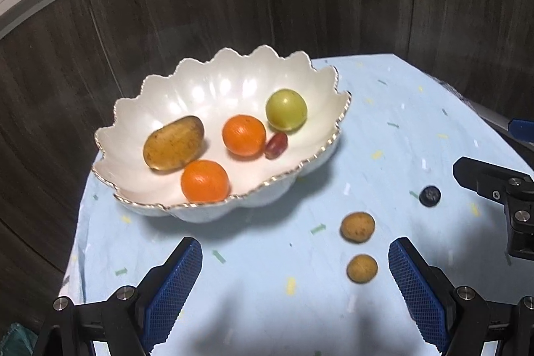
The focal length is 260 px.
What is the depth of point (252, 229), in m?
0.226
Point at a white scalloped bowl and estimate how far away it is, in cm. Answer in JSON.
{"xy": [229, 85], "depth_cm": 35.5}
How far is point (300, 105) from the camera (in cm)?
28.1
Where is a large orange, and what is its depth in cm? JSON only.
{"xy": [205, 182], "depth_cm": 21.3}
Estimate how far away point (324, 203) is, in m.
0.240
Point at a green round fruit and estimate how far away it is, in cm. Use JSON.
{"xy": [285, 108], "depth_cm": 27.7}
